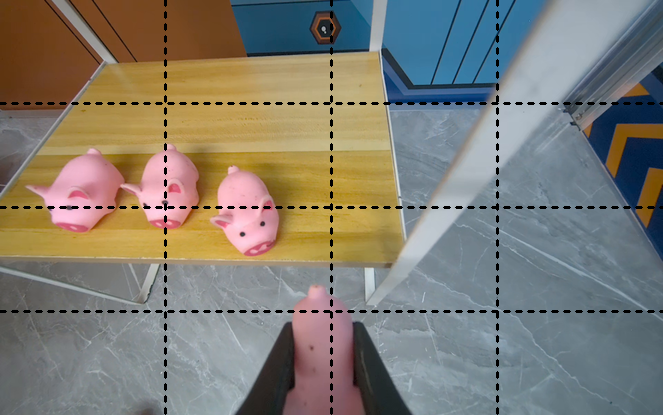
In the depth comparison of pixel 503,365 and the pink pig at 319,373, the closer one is the pink pig at 319,373.
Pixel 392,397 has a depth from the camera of 60 mm.
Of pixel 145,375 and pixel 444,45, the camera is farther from pixel 444,45.
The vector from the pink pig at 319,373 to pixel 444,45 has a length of 452 mm.
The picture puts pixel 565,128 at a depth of 377 mm.
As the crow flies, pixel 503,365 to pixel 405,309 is 105 mm.
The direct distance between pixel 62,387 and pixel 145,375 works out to 91 mm.
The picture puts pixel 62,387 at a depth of 254 mm.
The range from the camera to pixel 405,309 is 270 mm.
